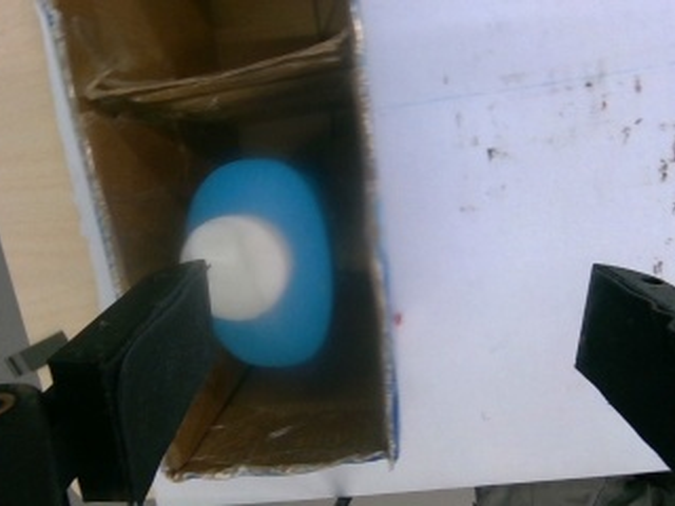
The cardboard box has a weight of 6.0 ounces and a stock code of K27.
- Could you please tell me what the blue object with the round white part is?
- It appears to be a blue bottle with a white cap.
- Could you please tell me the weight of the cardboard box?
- 6.0 ounces
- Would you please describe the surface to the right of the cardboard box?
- It is a flat white surface with small dark specks on it.
- Which has the larger depth value, the spot at (x=218, y=254) or the point at (x=247, y=374)? Tell me briefly.
- Farther: the point at (x=247, y=374)
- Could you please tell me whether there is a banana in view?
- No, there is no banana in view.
